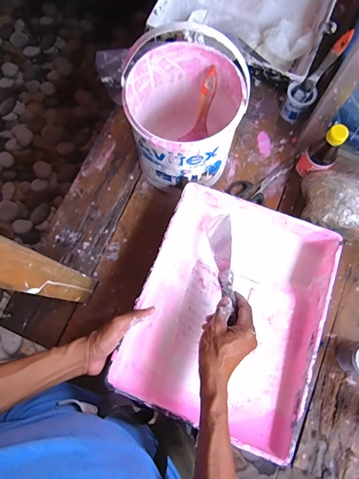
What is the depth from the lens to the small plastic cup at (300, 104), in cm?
65.7
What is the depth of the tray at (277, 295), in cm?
53.1
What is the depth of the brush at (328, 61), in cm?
60.9
